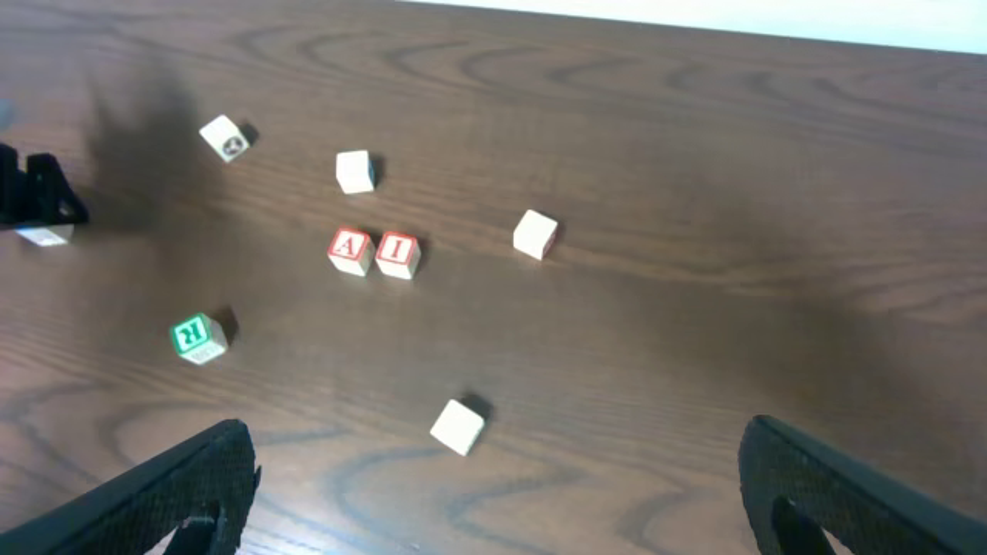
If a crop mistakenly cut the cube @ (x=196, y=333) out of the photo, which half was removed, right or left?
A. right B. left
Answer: B.
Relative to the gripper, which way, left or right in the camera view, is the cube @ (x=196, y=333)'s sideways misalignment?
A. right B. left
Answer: B.
